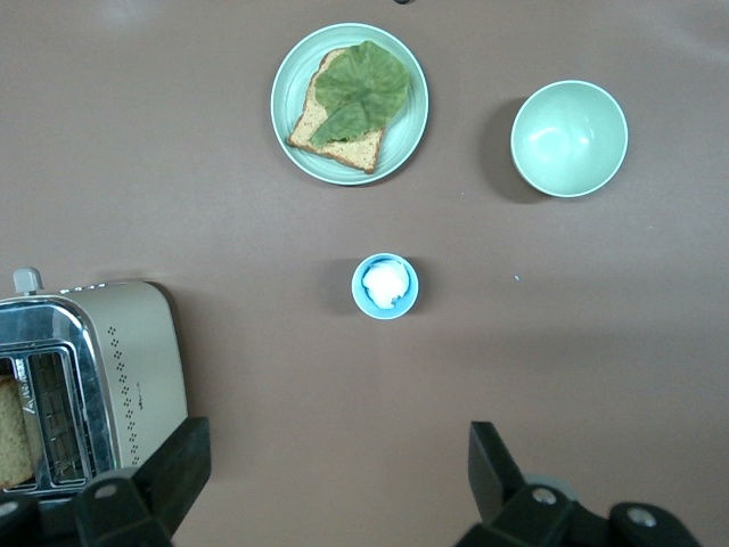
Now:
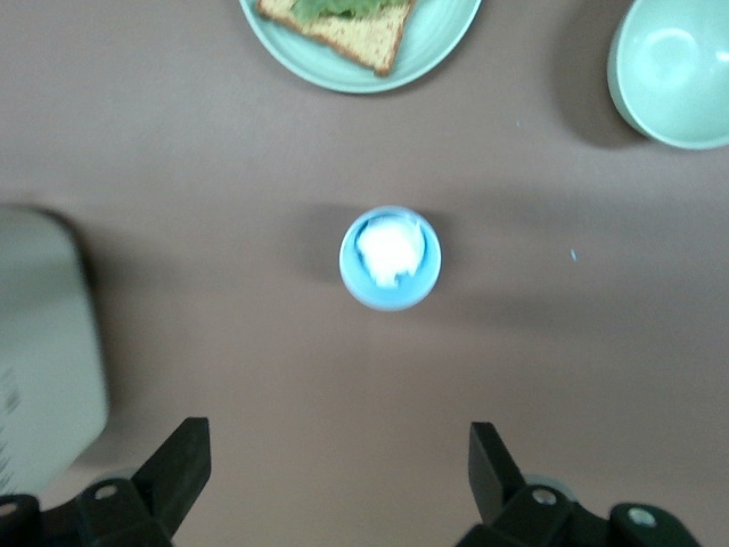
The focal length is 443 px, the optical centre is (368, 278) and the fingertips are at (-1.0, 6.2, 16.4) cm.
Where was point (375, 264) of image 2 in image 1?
[376, 293]
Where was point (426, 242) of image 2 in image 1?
[409, 275]
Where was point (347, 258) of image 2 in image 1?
[357, 291]
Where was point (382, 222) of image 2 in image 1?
[378, 265]
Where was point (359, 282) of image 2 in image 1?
[366, 306]
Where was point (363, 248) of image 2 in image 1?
[367, 284]
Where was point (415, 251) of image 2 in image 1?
[402, 281]
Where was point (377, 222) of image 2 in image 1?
[375, 265]
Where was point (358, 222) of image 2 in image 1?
[362, 266]
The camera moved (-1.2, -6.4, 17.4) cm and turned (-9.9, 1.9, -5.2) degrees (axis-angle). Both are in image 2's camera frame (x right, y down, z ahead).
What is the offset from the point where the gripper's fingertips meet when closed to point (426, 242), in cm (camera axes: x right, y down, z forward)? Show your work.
Same point in image 1: (409, 275)
Lens distortion: small
With the camera's turn undone = (409, 275) rotated by (9.9, -1.9, 5.2) degrees = (398, 201)
Parallax in y = 201 - 242 = -41 px
Pixels from centre = 201 - 278 = -77 px
Depth = (focal length * move down - pixels from centre * move ahead) / parallax = (443 * (-6.4) - (-77) * 17.4) / (-41) = (-2835.2 - (-1339.8)) / (-41) = -1495.4 / (-41) = 36.5 cm
Right of the camera = (x - centre x) * depth / focal length = (426 - 368) * 36.5 / 443 = 4.8 cm
Down from the camera = (y - centre y) * depth / focal length = (242 - 278) * 36.5 / 443 = -3.0 cm
From the fingertips = (right, down, depth) - fingertips = (4.8, -3.0, 36.5) - (-1.0, 6.2, 16.4) = (5.8, -9.2, 20.1) cm
If I closed now, would that point be between the fingertips? no
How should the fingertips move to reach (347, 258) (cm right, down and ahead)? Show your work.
Same point in image 1: (357, 291)
Lens distortion: small
With the camera's turn undone = (357, 291) rotated by (9.9, -1.9, 5.2) degrees = (344, 212)
Parallax in y = 212 - 258 = -46 px
Pixels from centre = 212 - 278 = -66 px
Depth = (focal length * move down - pixels from centre * move ahead) / parallax = (443 * (-6.4) - (-66) * 17.4) / (-46) = (-2835.2 - (-1148.4)) / (-46) = -1686.8 / (-46) = 36.7 cm
Right of the camera = (x - centre x) * depth / focal length = (347 - 368) * 36.7 / 443 = -1.7 cm
Down from the camera = (y - centre y) * depth / focal length = (258 - 278) * 36.7 / 443 = -1.7 cm
From the fingertips = (right, down, depth) - fingertips = (-1.7, -1.7, 36.7) - (-1.0, 6.2, 16.4) = (-0.7, -7.9, 20.3) cm
If I closed now, would that point be between the fingertips? no
